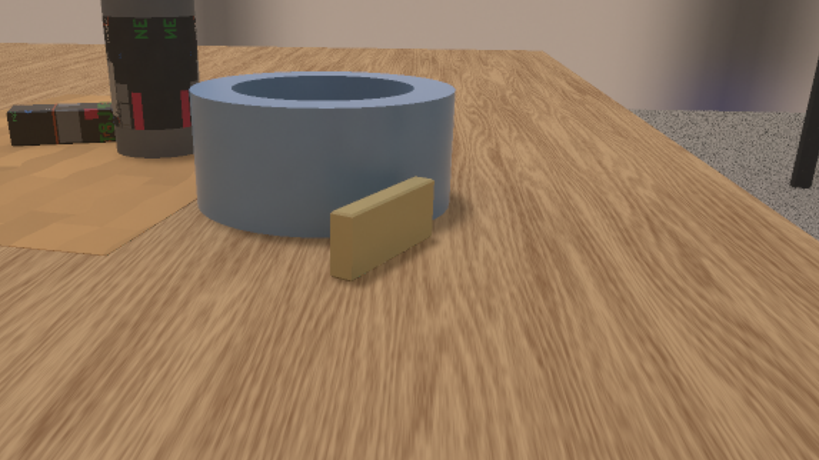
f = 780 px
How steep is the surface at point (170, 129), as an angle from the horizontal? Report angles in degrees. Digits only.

89

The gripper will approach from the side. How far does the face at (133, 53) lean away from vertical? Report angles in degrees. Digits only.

0

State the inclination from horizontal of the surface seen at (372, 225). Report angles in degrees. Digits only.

90

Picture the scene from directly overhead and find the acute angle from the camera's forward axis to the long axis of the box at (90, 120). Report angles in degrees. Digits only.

71

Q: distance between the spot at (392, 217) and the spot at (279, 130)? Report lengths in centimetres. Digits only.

5.3

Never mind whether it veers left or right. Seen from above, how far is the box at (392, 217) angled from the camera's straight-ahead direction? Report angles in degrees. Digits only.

28

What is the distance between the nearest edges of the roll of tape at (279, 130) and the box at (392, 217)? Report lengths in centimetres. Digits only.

0.5

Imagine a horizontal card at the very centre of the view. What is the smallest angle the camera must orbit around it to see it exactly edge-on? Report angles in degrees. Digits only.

18

